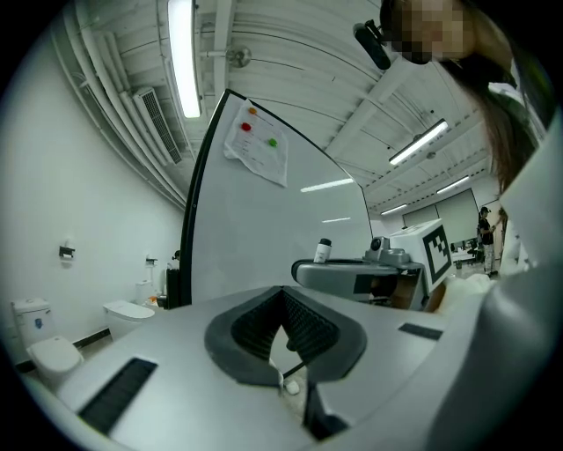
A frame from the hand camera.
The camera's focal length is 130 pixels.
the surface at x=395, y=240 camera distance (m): 0.142
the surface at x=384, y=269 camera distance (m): 0.106
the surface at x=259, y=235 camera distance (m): 0.306
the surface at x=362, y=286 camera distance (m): 0.108
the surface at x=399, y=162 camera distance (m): 2.119
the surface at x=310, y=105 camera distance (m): 1.285
